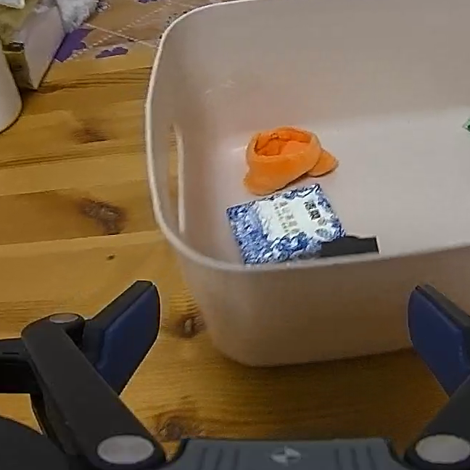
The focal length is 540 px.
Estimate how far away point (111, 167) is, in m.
0.40
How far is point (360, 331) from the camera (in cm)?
24.8
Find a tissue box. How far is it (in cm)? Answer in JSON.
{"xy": [32, 30], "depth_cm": 45.4}
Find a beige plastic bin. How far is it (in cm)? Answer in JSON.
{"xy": [431, 9], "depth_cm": 35.7}
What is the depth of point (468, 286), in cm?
22.7
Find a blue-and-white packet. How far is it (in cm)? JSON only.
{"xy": [286, 223], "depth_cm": 32.6}
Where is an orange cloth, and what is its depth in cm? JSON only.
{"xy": [286, 157], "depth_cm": 35.6}
